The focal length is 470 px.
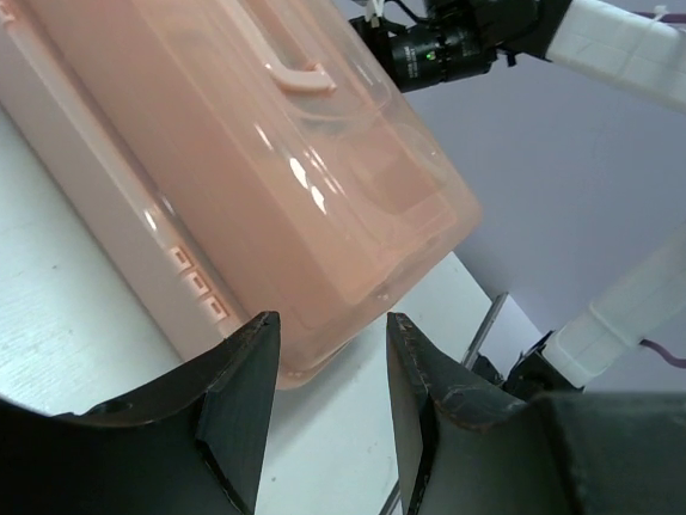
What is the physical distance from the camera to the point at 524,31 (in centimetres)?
42.5

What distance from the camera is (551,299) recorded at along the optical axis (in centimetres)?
77.7

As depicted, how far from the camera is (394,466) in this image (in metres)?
0.47

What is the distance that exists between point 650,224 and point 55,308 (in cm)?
72.9

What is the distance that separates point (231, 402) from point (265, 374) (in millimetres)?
36

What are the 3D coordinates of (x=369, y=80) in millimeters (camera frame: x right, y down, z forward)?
(21, -134, 358)

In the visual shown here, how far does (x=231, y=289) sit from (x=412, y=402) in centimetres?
23.9

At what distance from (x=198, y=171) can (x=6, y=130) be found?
21.8 centimetres

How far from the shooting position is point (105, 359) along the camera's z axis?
0.35 m

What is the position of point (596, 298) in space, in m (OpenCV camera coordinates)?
(0.253, 0.040, 0.460)

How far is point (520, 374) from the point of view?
1.671ft

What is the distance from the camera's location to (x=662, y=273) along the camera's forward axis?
0.41 metres

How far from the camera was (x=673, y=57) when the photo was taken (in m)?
0.37

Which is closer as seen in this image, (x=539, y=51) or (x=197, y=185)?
(x=197, y=185)

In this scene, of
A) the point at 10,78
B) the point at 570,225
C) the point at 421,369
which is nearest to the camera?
the point at 421,369

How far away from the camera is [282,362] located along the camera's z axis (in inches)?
11.99

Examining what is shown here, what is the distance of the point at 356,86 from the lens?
0.34m

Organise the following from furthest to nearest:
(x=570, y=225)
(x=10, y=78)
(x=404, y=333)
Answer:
(x=570, y=225) → (x=10, y=78) → (x=404, y=333)

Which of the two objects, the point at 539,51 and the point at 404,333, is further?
the point at 539,51

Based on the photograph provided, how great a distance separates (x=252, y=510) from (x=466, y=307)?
0.62 meters

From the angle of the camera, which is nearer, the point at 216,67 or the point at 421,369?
the point at 421,369

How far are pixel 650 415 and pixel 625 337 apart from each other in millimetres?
486

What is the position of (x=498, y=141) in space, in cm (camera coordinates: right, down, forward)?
(23.9, -17.7, 71.7)
